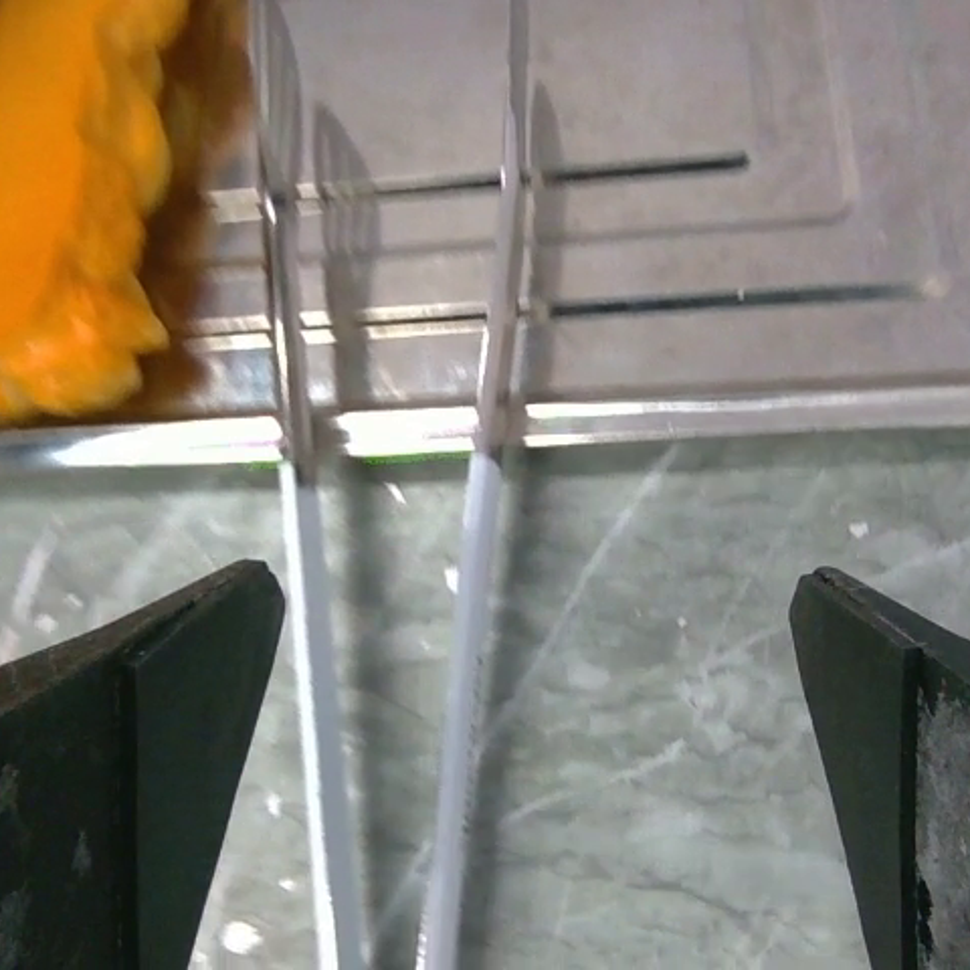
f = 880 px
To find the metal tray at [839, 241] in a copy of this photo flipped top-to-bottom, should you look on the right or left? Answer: right
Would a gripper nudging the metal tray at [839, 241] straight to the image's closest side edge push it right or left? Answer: right
